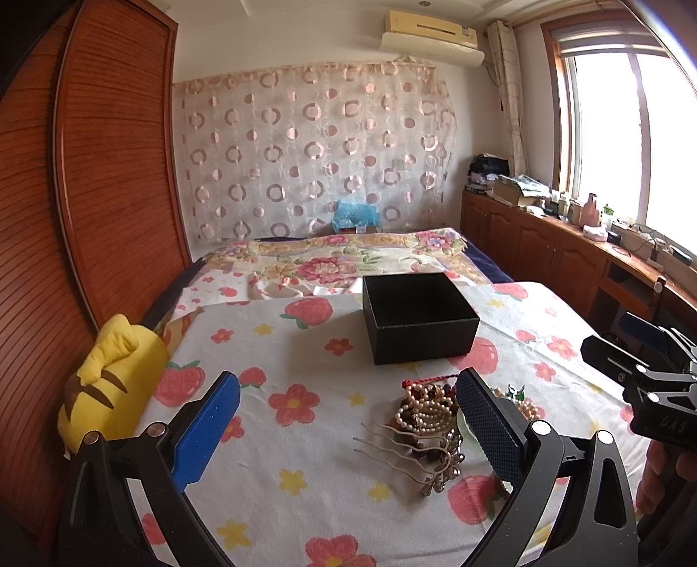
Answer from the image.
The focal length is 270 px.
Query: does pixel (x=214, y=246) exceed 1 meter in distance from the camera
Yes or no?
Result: yes
